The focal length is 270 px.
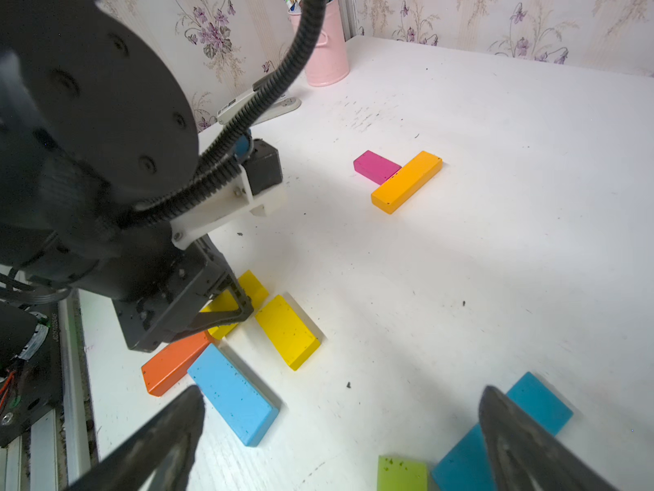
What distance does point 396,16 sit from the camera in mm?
611

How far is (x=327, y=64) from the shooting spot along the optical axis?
52.7 centimetres

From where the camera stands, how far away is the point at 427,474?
164 mm

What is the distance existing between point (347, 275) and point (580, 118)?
338mm

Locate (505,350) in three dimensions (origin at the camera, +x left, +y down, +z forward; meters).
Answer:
(-0.134, 0.073, 0.202)

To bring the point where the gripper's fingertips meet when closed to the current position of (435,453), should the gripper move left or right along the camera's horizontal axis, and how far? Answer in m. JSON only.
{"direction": "right", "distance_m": 0.068}

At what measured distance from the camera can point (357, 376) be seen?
21.9 cm

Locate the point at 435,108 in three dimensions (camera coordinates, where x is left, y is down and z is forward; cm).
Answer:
(-16.4, -19.2, 40.8)

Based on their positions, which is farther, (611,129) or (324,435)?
(611,129)

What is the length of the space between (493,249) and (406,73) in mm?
377

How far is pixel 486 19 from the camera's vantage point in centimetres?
48.0

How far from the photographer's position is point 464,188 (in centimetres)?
30.3

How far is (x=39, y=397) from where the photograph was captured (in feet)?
0.882

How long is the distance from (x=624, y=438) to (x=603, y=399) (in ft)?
0.065

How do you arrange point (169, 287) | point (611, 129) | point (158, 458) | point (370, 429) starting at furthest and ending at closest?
1. point (611, 129)
2. point (370, 429)
3. point (169, 287)
4. point (158, 458)

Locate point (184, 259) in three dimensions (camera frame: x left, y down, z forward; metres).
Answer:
(0.091, 0.008, 0.179)

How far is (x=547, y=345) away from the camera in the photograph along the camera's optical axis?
0.197m

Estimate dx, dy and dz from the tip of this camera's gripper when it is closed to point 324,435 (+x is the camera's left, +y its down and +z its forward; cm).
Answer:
(0.5, 7.9, 10.6)

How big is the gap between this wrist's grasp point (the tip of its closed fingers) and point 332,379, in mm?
136

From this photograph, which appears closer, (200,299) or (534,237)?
(200,299)

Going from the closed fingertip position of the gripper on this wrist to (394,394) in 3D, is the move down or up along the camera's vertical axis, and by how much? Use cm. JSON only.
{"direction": "down", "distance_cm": 5.4}

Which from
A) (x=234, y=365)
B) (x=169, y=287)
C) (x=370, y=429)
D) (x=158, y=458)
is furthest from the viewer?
(x=234, y=365)

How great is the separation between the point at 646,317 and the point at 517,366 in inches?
3.90

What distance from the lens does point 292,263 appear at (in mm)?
302

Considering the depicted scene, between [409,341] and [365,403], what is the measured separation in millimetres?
56

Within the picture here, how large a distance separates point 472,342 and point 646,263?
0.153 metres

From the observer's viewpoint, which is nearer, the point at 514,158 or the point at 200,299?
the point at 200,299
